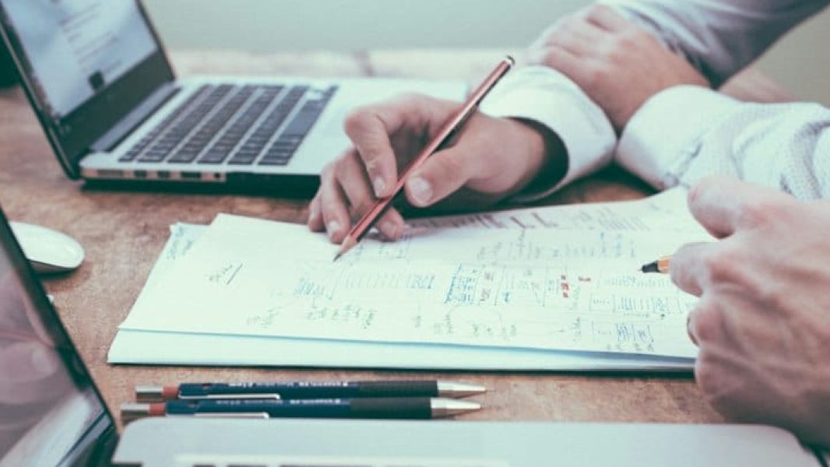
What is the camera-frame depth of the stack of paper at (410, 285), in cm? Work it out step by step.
Edges: (137, 297), (694, 297)
True size parallel to the image plane ≈ 34.8 cm
Size in the image = 694 - 137 = 557 px
Focal length ≈ 930 px
Depth = focal length · true size / size in the image = 930 · 34.8 / 557 = 58.1 cm
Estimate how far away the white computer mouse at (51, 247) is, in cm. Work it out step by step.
Edges: (11, 233), (85, 254)
True size parallel to the image plane ≈ 5.5 cm
Size in the image = √((85 - 11)² + (254 - 233)²) = 77 px
Depth = focal length · true size / size in the image = 930 · 5.5 / 77 = 66.4 cm
